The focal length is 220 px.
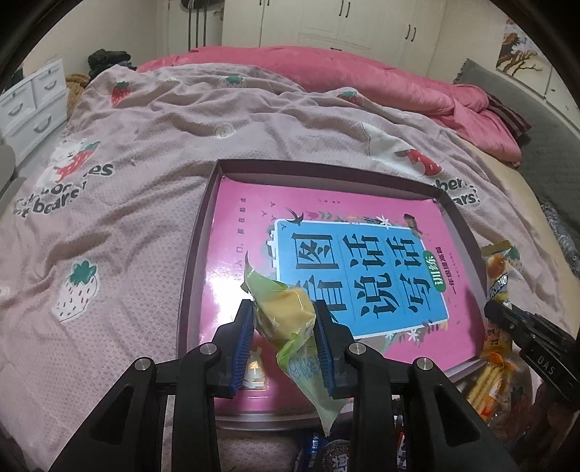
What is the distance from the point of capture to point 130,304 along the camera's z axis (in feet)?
0.459

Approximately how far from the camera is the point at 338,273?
18.6 centimetres

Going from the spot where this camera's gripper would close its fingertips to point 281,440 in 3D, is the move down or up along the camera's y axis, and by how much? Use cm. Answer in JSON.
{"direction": "down", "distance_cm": 9.1}

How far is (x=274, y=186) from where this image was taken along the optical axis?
235 mm

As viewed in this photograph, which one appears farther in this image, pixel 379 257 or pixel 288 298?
pixel 379 257

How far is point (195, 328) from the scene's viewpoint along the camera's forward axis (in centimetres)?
13.6

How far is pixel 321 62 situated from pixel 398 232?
59.1 centimetres

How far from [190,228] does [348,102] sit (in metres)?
0.431

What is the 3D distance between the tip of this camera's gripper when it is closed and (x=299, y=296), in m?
0.024

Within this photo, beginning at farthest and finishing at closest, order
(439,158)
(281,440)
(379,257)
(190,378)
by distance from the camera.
(439,158)
(379,257)
(281,440)
(190,378)

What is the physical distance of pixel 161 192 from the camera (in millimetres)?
200

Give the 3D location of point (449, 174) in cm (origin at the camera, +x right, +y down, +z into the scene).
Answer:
(27.1, -12.3, 28.1)

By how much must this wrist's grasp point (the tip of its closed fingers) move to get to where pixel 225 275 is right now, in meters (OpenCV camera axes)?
(-0.047, -0.014, 0.040)

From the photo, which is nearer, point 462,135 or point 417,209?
point 417,209

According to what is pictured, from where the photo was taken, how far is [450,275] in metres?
0.202

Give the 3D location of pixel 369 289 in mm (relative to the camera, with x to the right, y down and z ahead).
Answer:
(72, 35, 181)

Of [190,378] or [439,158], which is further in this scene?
[439,158]

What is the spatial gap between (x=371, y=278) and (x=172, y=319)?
6.52 inches

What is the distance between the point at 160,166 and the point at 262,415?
0.883 ft

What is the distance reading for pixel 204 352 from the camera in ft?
0.240

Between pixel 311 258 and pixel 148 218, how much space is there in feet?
0.519

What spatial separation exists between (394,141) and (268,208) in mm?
257

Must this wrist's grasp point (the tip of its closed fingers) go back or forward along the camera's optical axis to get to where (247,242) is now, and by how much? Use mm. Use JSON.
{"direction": "forward", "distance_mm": 61}

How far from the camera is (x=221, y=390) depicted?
0.207ft

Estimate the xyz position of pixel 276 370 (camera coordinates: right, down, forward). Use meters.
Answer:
(-0.006, 0.082, 0.135)

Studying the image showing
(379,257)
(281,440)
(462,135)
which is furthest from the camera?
(462,135)

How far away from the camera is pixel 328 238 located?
0.680 ft
